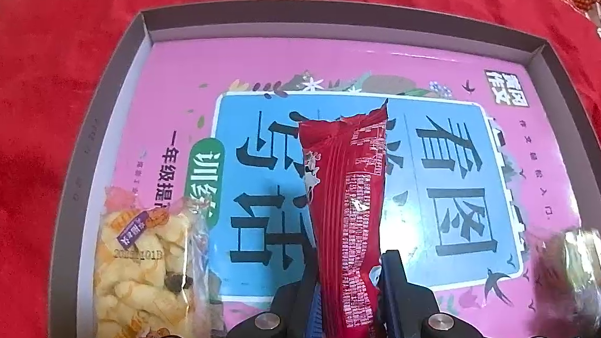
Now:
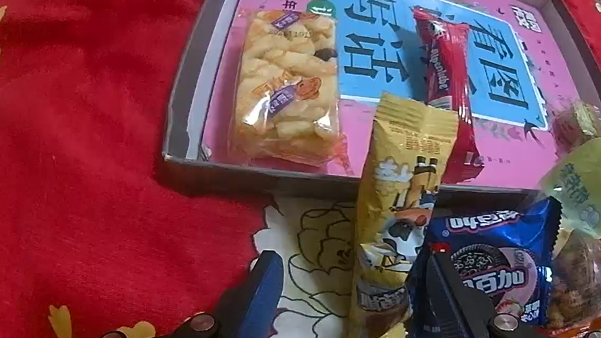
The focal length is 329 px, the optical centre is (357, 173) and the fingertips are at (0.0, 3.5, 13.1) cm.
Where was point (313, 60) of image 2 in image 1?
[162, 297]
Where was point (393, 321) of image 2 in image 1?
out of view
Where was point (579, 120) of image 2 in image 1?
[568, 271]
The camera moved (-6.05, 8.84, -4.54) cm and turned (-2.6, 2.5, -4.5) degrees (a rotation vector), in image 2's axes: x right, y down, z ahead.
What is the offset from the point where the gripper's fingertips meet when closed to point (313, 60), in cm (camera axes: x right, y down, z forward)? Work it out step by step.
Same point in image 1: (162, 297)
Lens distortion: too large to triangulate
Estimated depth ≈ 14.5 cm
Right of the camera ≈ -2.0 cm
Down from the camera ≈ -5.3 cm
Offset = (right, down, depth) - fingertips = (-2.0, -5.3, 14.5) - (0.0, 3.5, 13.1) = (-2.0, -8.8, 1.4) cm
Between the fingers? no
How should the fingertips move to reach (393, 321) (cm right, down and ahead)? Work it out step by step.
Same point in image 1: out of view, so can't triangulate
Estimated depth ≈ 12.9 cm
Right of the camera ≈ 1.5 cm
Down from the camera ≈ 6.2 cm
Offset = (right, down, depth) - fingertips = (1.5, 6.2, 12.9) - (0.0, 3.5, 13.1) = (1.5, 2.7, -0.2) cm
Between the fingers? no
